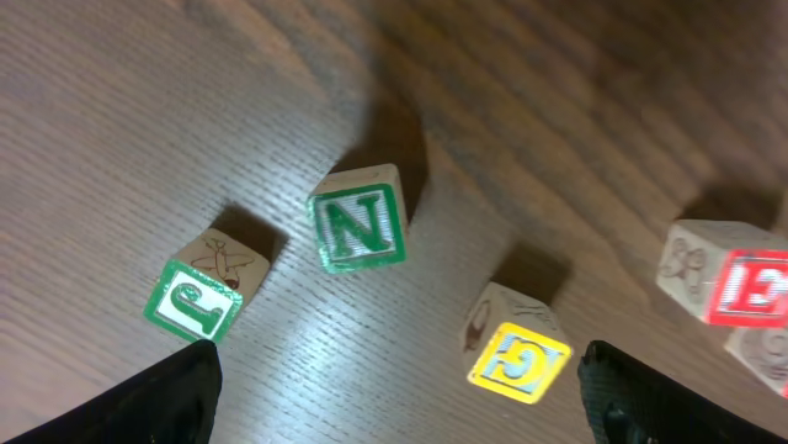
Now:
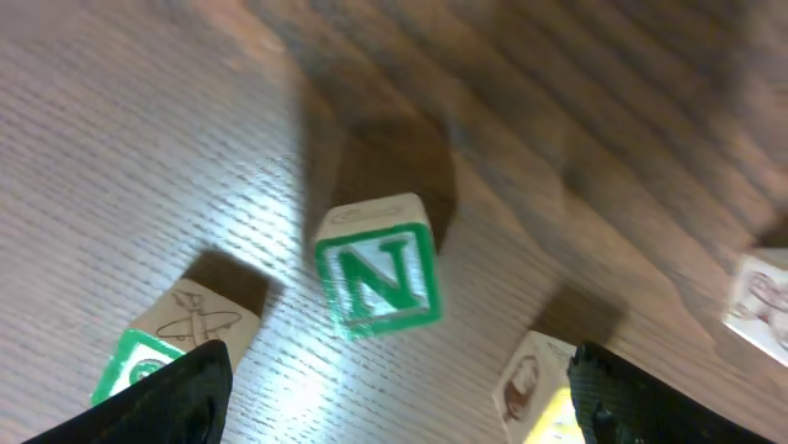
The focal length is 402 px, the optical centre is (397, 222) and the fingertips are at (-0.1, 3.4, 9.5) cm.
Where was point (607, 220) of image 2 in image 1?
[554, 191]
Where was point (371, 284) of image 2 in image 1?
[351, 231]
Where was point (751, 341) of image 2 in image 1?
[676, 297]
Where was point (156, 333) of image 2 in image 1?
[191, 264]
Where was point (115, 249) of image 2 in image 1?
[158, 203]
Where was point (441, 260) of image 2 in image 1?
[415, 219]
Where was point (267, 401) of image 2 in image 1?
[275, 331]
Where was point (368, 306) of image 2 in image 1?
[348, 248]
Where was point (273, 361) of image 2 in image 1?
[280, 298]
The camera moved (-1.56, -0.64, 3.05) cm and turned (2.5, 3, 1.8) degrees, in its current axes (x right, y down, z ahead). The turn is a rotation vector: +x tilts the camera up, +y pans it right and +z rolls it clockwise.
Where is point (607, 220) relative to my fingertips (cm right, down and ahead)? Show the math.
Match in image 1: (554, 191)
Lens distortion: small
Without the rotation = (554, 191) rotated by (-2.5, -3, -1.8) degrees = (529, 205)
Shift in x = 529 − 607 = -78 px
Pixels from centre = 529 − 397 = 132 px
Depth = (focal length × move right − pixels from centre × move ahead) / shift = (402 × (-1.56) − 132 × 3.05) / (-78) = (-627.12 − 402.6) / (-78) = -1029.72 / (-78) = 13.2 cm
Right of the camera = (x − centre x) × depth / focal length = (607 − 397) × 13.2 / 402 = 6.9 cm
Down from the camera = (y − centre y) × depth / focal length = (220 − 222) × 13.2 / 402 = -0.1 cm
From the fingertips = (right, down, depth) − fingertips = (6.9, -0.1, 13.2) − (-0.1, 3.4, 9.5) = (7.0, -3.5, 3.7) cm
Between the fingers? no
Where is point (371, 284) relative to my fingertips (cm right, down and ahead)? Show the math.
Match in image 1: (351, 231)
Lens distortion: small
Without the rotation = (351, 231) rotated by (-2.5, -3, -1.8) degrees = (330, 250)
Shift in x = 330 − 371 = -41 px
Pixels from centre = 330 − 397 = -67 px
Depth = (focal length × move right − pixels from centre × move ahead) / shift = (402 × (-1.56) − (-67) × 3.05) / (-41) = (-627.12 − (-204.35)) / (-41) = -422.77 / (-41) = 10.3 cm
Right of the camera = (x − centre x) × depth / focal length = (371 − 397) × 10.3 / 402 = -0.7 cm
Down from the camera = (y − centre y) × depth / focal length = (284 − 222) × 10.3 / 402 = 1.6 cm
From the fingertips = (right, down, depth) − fingertips = (-0.7, 1.6, 10.3) − (-0.1, 3.4, 9.5) = (-0.6, -1.8, 0.8) cm
Between the fingers? maybe
